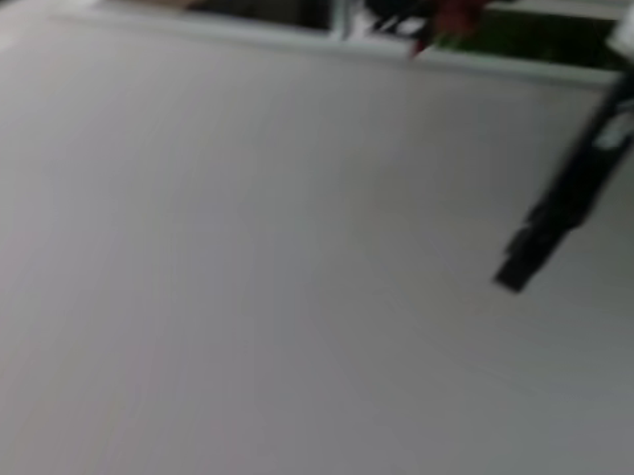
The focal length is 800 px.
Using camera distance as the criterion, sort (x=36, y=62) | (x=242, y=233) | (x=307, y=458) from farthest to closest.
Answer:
(x=36, y=62) → (x=242, y=233) → (x=307, y=458)

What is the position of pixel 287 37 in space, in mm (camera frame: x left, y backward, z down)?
(31, -858, -215)

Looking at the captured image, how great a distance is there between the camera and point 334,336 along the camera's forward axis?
49.1cm

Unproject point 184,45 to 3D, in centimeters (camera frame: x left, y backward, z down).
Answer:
(13.9, -83.9, -20.2)

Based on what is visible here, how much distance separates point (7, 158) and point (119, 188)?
110 millimetres

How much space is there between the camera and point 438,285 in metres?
0.532

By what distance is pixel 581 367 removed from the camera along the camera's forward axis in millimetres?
474

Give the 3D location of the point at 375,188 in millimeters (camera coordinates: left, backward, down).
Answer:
(-45, -624, -38)

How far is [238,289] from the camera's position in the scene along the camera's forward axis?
0.525 m

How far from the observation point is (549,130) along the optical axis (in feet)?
2.310

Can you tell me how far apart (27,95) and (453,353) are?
0.482m

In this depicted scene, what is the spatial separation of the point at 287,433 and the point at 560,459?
139 millimetres

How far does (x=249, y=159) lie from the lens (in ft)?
2.151

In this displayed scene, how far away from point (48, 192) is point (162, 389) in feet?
0.759

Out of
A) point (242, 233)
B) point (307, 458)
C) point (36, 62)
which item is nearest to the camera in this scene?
point (307, 458)

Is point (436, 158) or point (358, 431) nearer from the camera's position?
point (358, 431)

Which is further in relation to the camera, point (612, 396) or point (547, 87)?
point (547, 87)

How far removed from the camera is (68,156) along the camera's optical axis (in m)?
0.657

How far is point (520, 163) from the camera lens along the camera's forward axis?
0.660m

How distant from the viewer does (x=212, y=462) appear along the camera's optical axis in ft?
1.366

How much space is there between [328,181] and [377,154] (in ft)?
0.196

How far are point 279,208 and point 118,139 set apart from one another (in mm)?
174
